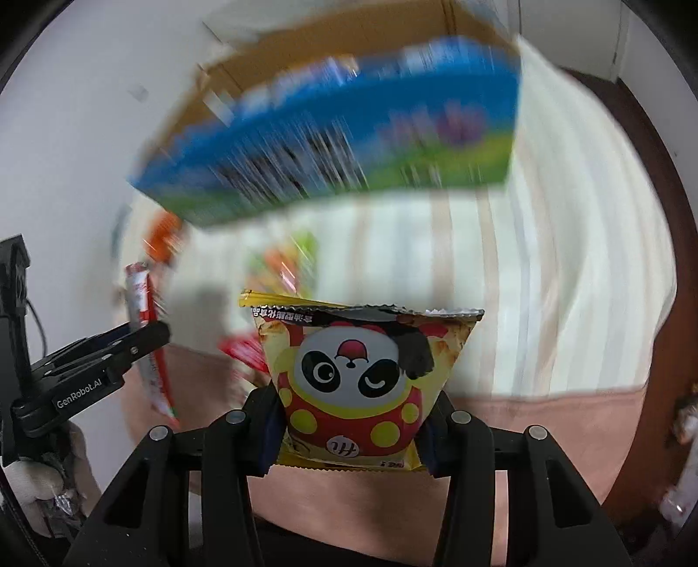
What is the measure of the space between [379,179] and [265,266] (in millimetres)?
131

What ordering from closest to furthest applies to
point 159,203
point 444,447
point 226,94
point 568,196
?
point 444,447
point 568,196
point 159,203
point 226,94

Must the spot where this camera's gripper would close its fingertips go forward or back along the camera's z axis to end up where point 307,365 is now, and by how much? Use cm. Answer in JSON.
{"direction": "back", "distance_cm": 5.1}

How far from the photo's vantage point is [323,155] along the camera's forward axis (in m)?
0.18

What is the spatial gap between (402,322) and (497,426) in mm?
154

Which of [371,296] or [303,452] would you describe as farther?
[371,296]

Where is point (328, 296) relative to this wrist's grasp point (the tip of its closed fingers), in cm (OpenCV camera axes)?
(-1.6, -3.5, 8.4)

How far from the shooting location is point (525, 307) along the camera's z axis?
0.15 metres

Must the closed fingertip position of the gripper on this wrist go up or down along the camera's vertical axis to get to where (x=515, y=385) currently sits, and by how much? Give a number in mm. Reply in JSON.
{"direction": "down", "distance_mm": 28}

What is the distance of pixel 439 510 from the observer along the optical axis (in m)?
0.16

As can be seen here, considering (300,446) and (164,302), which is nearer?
(300,446)

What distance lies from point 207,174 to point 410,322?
22.1 centimetres

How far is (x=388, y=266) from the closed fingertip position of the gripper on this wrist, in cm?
9.5

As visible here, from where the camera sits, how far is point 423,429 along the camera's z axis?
0.258 ft

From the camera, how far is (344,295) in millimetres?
208

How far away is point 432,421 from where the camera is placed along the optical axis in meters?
0.08

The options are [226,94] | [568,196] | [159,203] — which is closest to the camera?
[568,196]

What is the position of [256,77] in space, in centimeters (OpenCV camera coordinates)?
(-14.0, -33.4, 29.8)

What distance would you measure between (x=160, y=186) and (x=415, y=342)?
11.02 inches

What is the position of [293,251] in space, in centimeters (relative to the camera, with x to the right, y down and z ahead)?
(-4.8, -3.9, 23.6)

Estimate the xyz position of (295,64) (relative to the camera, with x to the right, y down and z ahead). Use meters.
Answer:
(-0.075, -0.335, 0.282)

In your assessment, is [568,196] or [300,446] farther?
[568,196]

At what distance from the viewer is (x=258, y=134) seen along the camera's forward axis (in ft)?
0.51

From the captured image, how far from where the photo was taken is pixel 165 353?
303mm

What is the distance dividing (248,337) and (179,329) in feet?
0.42

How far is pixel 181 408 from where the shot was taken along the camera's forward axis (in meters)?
0.28

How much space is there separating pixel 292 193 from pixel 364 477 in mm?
255
